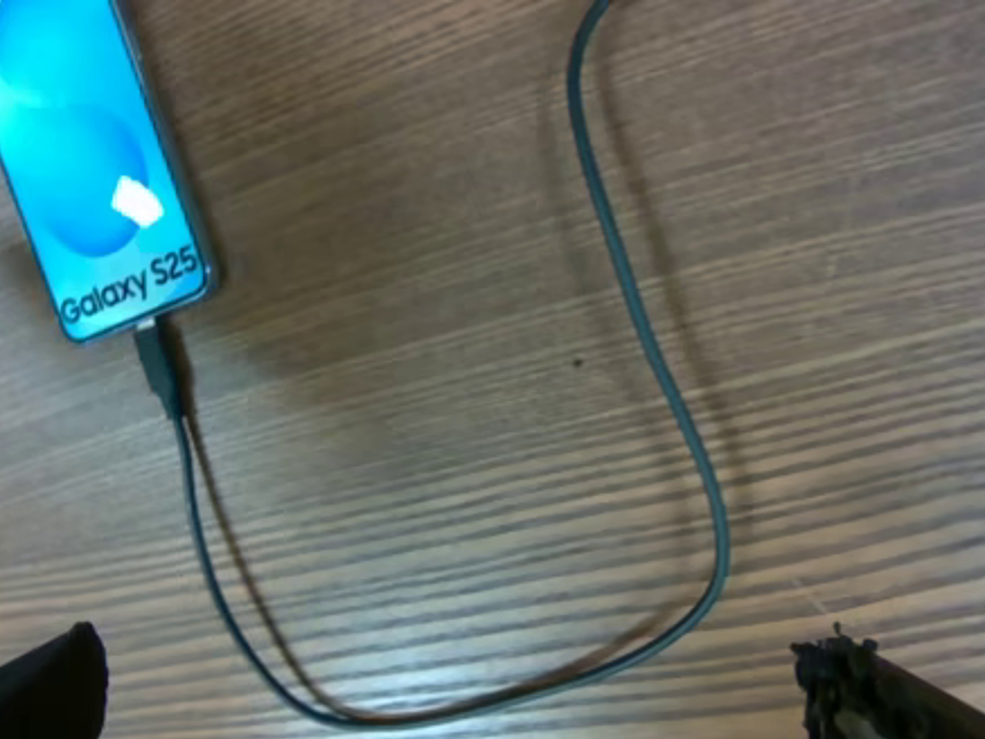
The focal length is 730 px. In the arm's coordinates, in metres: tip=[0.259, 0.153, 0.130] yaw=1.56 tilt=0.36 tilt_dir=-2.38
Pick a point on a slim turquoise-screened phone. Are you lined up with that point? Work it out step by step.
Slim turquoise-screened phone: pixel (50, 57)
Where the gripper would land: (576, 440)
Error right in the image ≈ -0.182 m
Error up in the image ≈ 0.124 m
Image right, in the arm's axes = (cos(yaw), sin(yaw)) = (cos(1.56), sin(1.56)) = (0.011, 1.000)
Image up, in the arm's axes = (-sin(yaw), cos(yaw)) = (-1.000, 0.011)
Move = error right · image right + error up · image up = -0.182 · (0.011, 1.000) + 0.124 · (-1.000, 0.011) = (-0.126, -0.181) m
Goal = tip + move = (0.259, 0.153) + (-0.126, -0.181) = (0.133, -0.028) m
Distance to move = √((-0.126)² + (-0.181)²) = 0.221 m
Lined up (within 0.02 m)? 0.221 ≥ 0.02, so no
